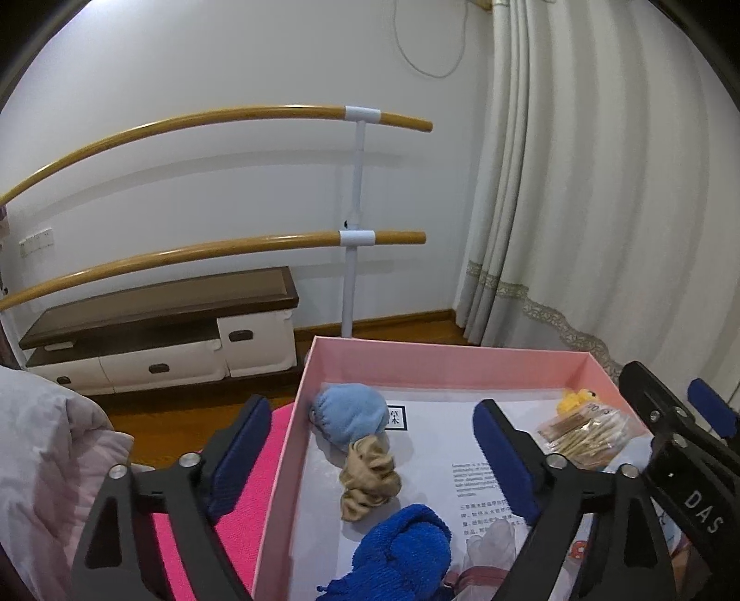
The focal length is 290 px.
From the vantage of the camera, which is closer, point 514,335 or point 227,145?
point 227,145

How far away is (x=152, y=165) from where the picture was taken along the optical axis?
0.739 meters

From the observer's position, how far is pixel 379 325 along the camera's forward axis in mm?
1568

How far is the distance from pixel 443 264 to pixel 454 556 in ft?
4.865

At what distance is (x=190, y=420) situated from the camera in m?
0.997

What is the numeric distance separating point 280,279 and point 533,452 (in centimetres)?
116.8

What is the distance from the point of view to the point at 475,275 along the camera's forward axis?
4.636ft

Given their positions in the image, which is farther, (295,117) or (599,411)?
(295,117)

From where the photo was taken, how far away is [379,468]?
6.78 inches

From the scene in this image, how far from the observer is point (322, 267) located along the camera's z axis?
1.254 metres

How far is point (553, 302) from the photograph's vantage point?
97.5 cm

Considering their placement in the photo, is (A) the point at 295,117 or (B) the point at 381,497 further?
(A) the point at 295,117

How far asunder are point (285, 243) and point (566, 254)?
3.326 feet

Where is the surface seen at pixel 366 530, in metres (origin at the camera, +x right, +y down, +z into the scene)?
(-0.002, 0.141, 0.156)

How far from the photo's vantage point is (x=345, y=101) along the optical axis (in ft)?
2.948

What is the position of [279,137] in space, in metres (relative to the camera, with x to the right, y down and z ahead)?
(-0.343, -0.699, 0.886)

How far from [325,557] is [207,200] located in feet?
3.819

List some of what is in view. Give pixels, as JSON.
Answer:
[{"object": "pink box", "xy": [444, 365]}, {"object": "beige scrunchie", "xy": [368, 479]}, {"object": "fuzzy royal-blue cloth", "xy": [407, 550]}]
